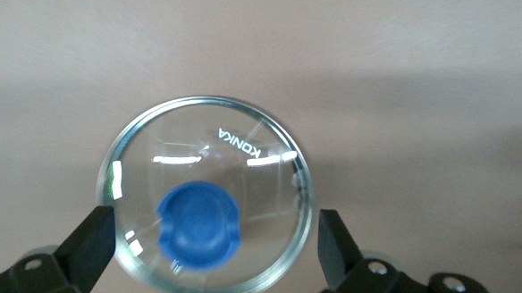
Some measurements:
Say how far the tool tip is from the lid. ~0.08 metres
